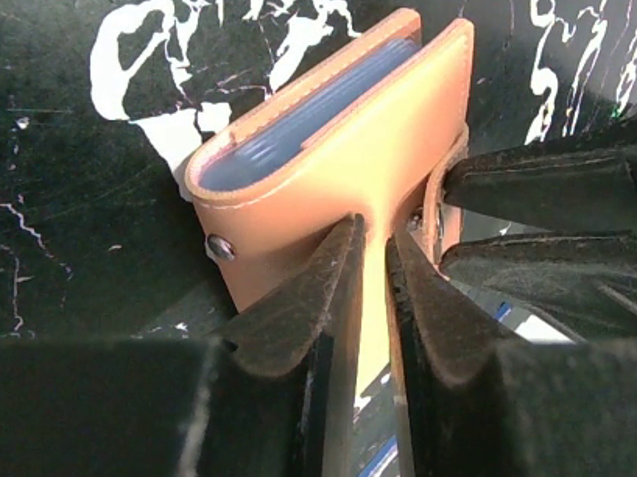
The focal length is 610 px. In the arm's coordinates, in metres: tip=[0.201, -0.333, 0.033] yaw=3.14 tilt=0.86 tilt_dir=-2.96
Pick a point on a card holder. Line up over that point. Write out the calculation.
Card holder: at (363, 136)
Going straight down, the gripper lands at: (366, 229)
Gap right in the image: about -0.001 m
Gap up in the image: about 0.031 m
Image right, in the arm's axes = (cos(yaw), sin(yaw)) = (cos(3.14), sin(3.14)) = (-1.000, 0.002)
Image up, in the arm's axes = (-sin(yaw), cos(yaw)) = (-0.002, -1.000)
Move = gap right * image right + gap up * image up = -0.001 * (-1.000, 0.002) + 0.031 * (-0.002, -1.000) = (0.001, -0.031) m
New position = tip + move = (0.201, -0.333) + (0.001, -0.031) = (0.202, -0.364) m
Distance to move = sqrt(0.001^2 + (-0.031)^2) = 0.031 m
Already lined up (within 0.02 m)? 0.031 >= 0.02, so no
